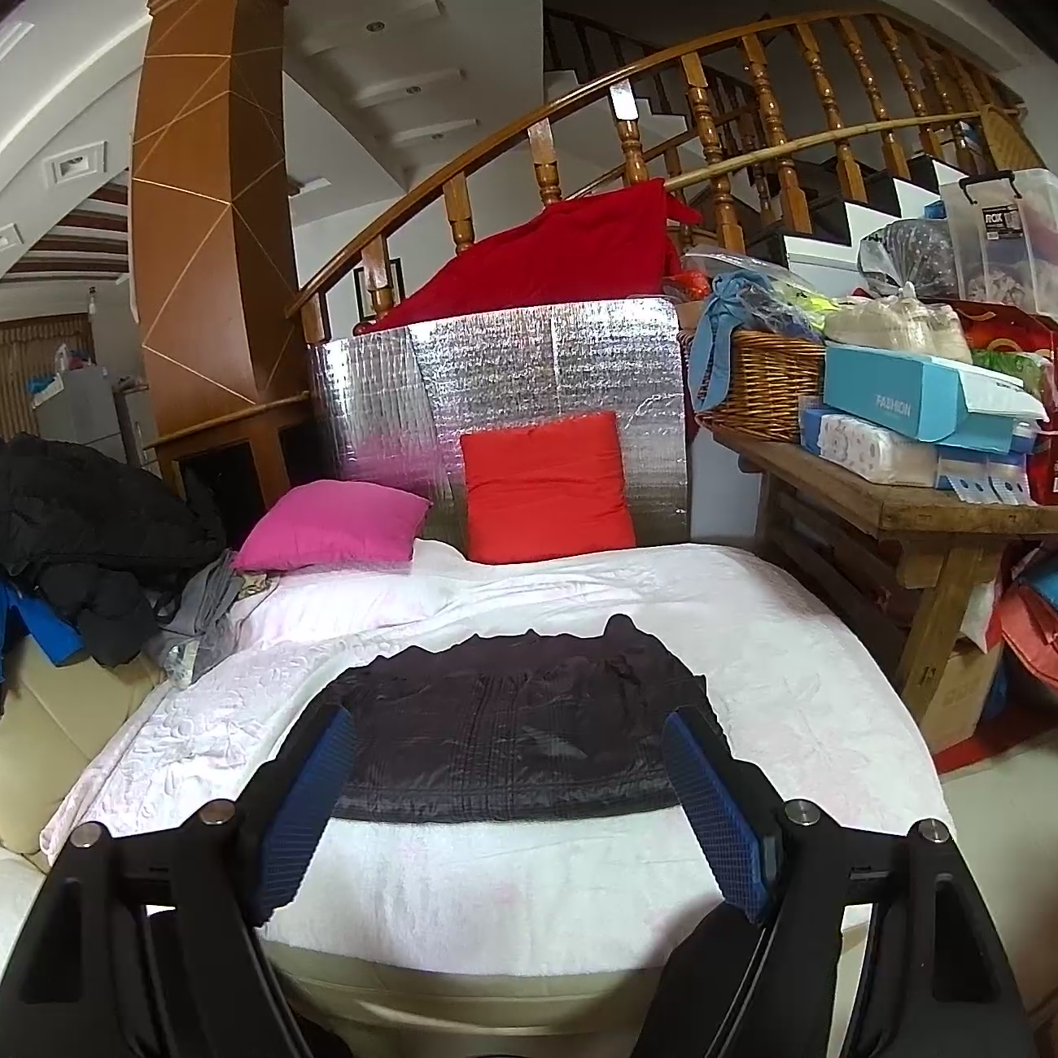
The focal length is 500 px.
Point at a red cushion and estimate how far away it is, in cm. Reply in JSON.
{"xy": [546, 490], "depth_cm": 117.0}
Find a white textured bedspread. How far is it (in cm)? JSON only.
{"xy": [587, 894], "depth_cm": 38.3}
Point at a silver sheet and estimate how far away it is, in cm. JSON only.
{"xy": [397, 395], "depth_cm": 124.0}
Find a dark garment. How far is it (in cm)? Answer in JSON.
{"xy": [528, 725], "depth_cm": 51.8}
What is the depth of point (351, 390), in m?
1.233
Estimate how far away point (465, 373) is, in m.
1.213
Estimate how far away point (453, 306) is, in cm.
114.3
